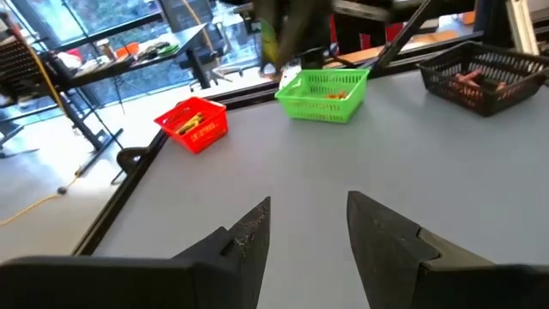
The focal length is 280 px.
As seen in the photo, which lies farther from the camera: the spot at pixel (322, 278) or the spot at pixel (406, 180)?
A. the spot at pixel (406, 180)
B. the spot at pixel (322, 278)
Answer:
A.
Can you tell how far the spot at pixel (183, 196) is from the camera?
A. 25 cm
B. 47 cm
Answer:
B.
Which is closer to the camera if you compare the spot at pixel (114, 80) and the spot at pixel (292, 236)?
A. the spot at pixel (114, 80)
B. the spot at pixel (292, 236)
Answer:
B.
What's the z-distance of the spot at pixel (455, 160) from the camera?
A. 8 cm
B. 37 cm
C. 17 cm
Answer:
B.
Determine the distance from the spot at pixel (114, 80) to the spot at pixel (322, 278).
A. 822 cm
B. 387 cm
Answer:
B.
Measure the straight-line distance from the spot at pixel (292, 236) to the spot at pixel (406, 180).
A. 26 cm
B. 41 cm
C. 17 cm
Answer:
C.
